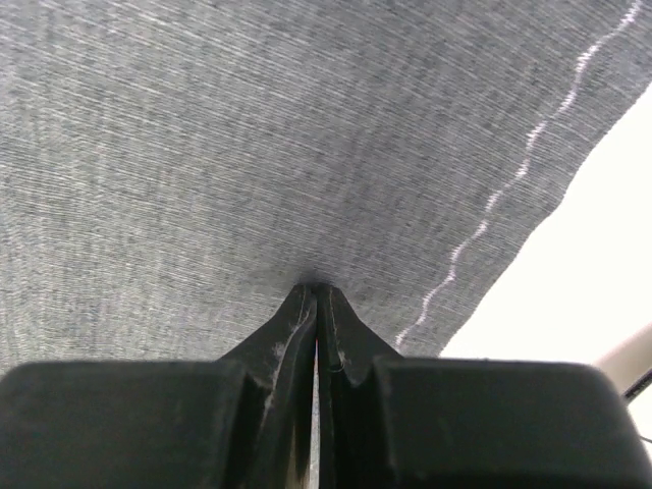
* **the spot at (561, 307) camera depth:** 17 cm.
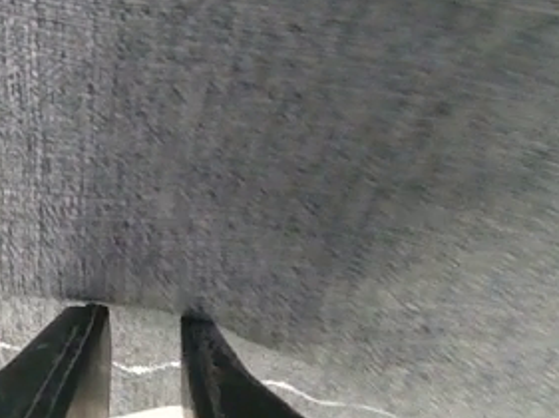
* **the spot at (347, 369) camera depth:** 17 cm.
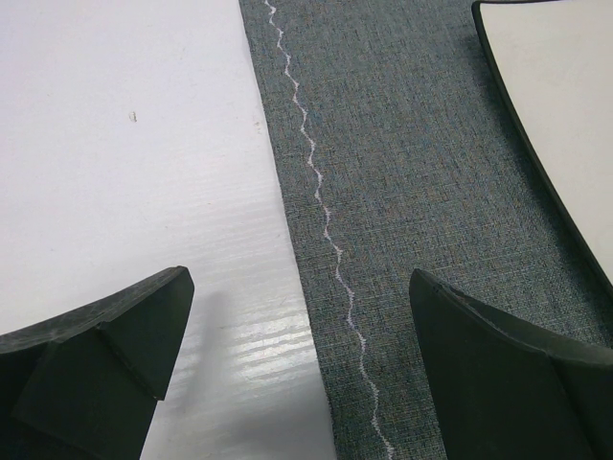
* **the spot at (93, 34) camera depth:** 24 cm.
